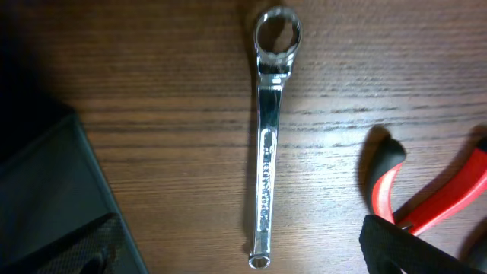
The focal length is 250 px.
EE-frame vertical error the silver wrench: up: 57 millimeters
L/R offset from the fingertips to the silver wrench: right: 13 millimeters
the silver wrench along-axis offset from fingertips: 27 millimeters
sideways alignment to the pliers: right: 126 millimeters
